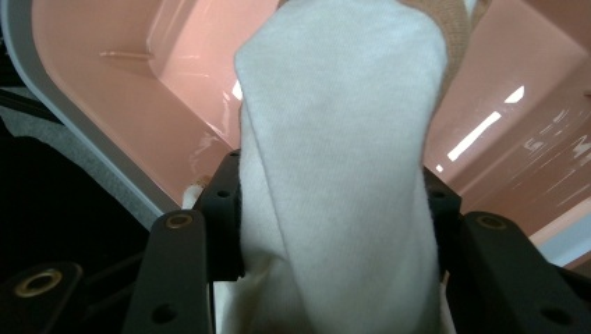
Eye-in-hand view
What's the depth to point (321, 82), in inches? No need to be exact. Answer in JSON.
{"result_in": 3}

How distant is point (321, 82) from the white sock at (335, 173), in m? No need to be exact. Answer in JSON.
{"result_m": 0.02}

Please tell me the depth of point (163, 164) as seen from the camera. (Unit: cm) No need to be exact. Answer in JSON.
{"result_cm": 17}

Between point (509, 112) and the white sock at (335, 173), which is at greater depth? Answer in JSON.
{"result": "point (509, 112)"}

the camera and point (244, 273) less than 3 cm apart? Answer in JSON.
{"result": false}

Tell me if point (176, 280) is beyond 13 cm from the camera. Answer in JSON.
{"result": false}

